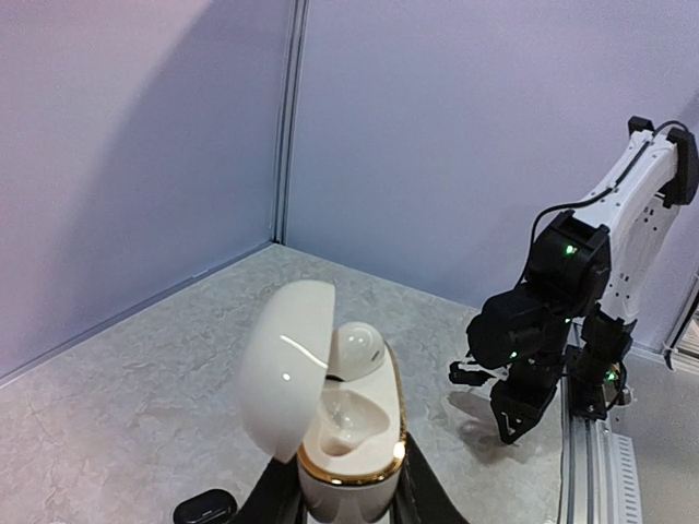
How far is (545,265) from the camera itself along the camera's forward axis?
33.6 centimetres

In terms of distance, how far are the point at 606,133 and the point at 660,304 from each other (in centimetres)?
38.8

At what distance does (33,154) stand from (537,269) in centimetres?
64.3

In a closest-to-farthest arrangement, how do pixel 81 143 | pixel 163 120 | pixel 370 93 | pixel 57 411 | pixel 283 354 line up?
pixel 283 354
pixel 57 411
pixel 81 143
pixel 163 120
pixel 370 93

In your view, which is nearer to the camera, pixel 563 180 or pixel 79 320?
pixel 79 320

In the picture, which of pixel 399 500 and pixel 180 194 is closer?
pixel 399 500

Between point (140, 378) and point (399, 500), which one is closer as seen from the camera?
point (399, 500)

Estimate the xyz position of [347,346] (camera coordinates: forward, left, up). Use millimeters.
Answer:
(84, 0, -21)

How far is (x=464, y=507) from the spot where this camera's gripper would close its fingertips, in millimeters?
353

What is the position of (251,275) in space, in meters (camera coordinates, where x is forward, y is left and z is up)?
(0.761, 0.198, -0.040)

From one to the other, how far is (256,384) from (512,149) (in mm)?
750

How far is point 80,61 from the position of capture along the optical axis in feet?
1.262

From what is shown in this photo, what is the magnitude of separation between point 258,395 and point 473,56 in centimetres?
78.1

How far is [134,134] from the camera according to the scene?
0.521 m

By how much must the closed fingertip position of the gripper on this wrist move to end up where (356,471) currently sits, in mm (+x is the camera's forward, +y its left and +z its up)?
(-32, -2, 13)

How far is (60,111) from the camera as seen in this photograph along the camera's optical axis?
388 mm

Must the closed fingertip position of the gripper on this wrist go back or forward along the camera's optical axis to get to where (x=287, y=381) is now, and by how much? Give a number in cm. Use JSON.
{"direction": "back", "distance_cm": 3.2}

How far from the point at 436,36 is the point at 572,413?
2.457ft

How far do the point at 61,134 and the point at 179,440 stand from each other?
442mm

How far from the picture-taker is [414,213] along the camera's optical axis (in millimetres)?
818

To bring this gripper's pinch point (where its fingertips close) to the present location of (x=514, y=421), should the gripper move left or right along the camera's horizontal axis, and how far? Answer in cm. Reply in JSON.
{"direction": "right", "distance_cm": 21.5}

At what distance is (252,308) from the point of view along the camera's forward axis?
65.3cm

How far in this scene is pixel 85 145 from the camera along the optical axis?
0.445m

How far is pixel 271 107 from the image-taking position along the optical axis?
823mm

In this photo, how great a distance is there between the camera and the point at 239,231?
856mm

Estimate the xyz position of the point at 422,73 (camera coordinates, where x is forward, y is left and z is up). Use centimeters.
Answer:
(71.1, -16.0, 38.7)

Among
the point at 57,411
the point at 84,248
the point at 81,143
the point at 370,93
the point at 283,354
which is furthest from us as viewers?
the point at 370,93
